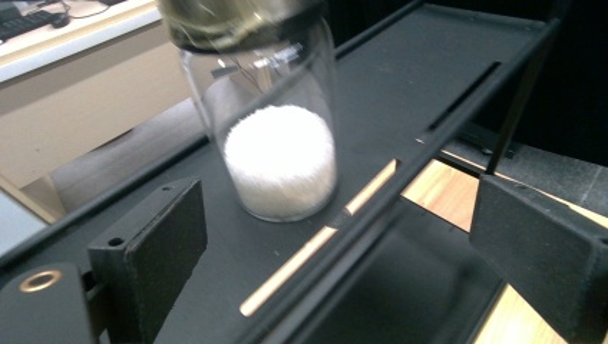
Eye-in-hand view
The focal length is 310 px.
Depth comparison between the surface at (50, 138) and the surface at (514, 313): which is farther?
=> The surface at (50, 138), by depth.
Distance from camera: which is greater, the surface at (148, 320) or the surface at (498, 303)?
=> The surface at (498, 303).
Estimate the depth separation of the surface at (101, 159) relative to the surface at (511, 291). In cm, please.
=> 127.6 cm behind.
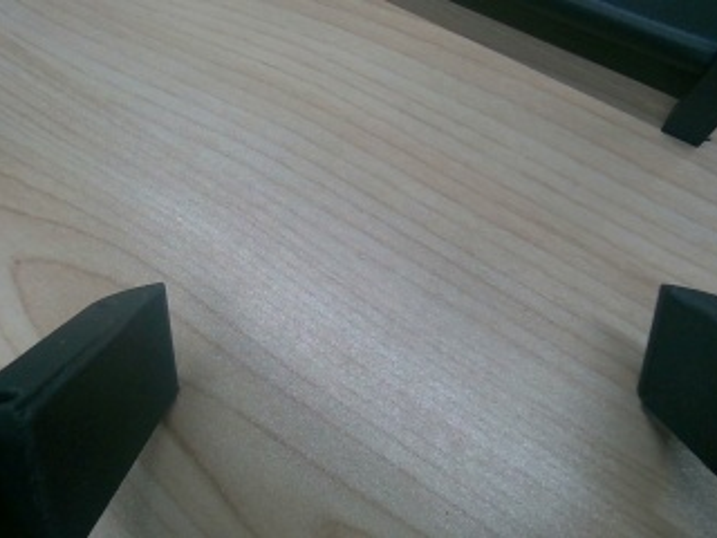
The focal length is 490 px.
Depth comparison between the surface at (234, 57) and the surface at (252, 243): which is farther?
=> The surface at (234, 57), by depth.
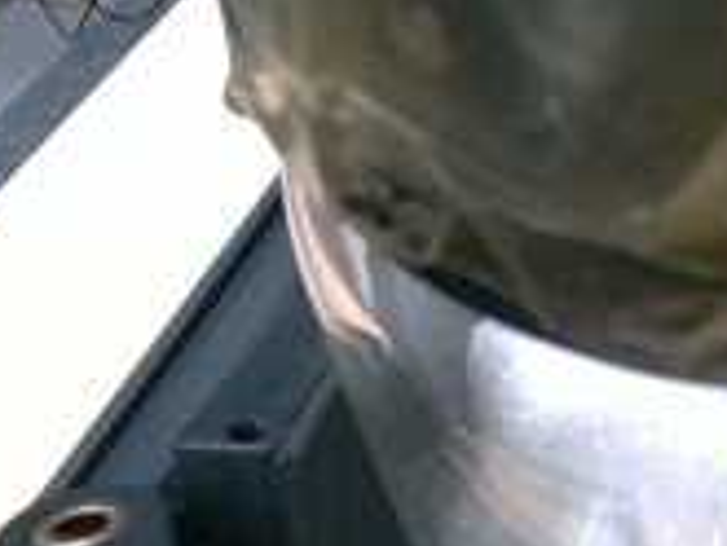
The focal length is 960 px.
Depth comparison between the surface at (147, 209) and the surface at (2, 116): which is farther?
=> The surface at (2, 116), by depth.
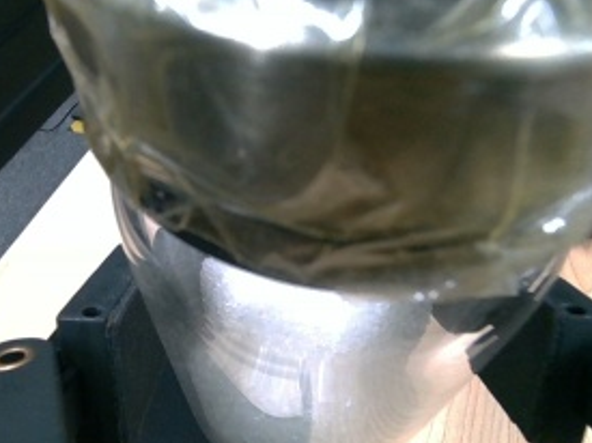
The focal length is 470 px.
Depth comparison between the surface at (54, 233) and the surface at (44, 166): which is farther?
=> The surface at (44, 166), by depth.
